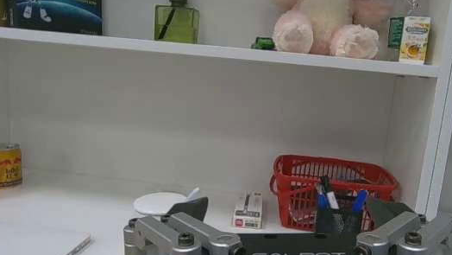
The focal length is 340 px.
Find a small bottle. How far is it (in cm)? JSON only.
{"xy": [176, 21], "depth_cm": 73.9}
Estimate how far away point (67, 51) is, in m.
0.758
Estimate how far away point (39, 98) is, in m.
0.830
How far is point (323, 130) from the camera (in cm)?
79.1
